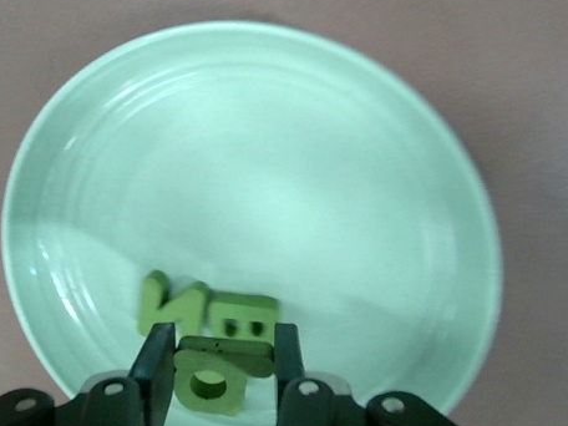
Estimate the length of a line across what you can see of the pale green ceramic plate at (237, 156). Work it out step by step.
Physical size: about 18.8 cm
Opposite edges: (5, 201), (494, 224)
Size in the image = sqrt((494 - 5)^2 + (224 - 201)^2) = 490 px
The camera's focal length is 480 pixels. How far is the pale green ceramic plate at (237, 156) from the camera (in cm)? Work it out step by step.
Distance = focal length * physical size / size in the image = 480 * 18.8 / 490 = 18.4 cm
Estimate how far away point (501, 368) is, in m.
0.212
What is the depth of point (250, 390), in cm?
22.7
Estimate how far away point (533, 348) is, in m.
0.207
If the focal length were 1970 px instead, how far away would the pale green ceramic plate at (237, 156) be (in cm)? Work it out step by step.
Distance = focal length * physical size / size in the image = 1970 * 18.8 / 490 = 75.6 cm
